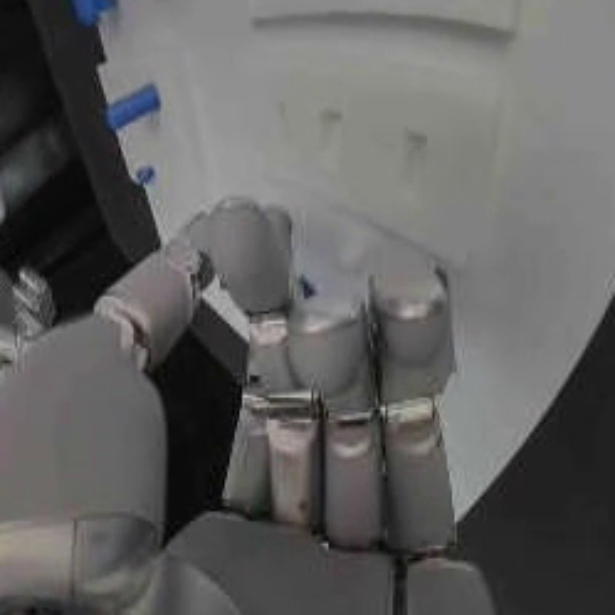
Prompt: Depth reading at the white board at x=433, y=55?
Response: 10.0 centimeters

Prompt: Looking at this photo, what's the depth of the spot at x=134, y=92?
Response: 19.1 centimeters

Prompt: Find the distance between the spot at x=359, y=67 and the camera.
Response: 11.5 centimeters

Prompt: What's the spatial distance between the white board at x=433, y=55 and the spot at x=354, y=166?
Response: 4.8 centimeters

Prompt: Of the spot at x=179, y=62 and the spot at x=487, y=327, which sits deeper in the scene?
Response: the spot at x=179, y=62

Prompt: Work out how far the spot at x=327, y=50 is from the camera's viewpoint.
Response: 12.3 centimeters

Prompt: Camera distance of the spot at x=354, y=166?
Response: 13.6 centimeters

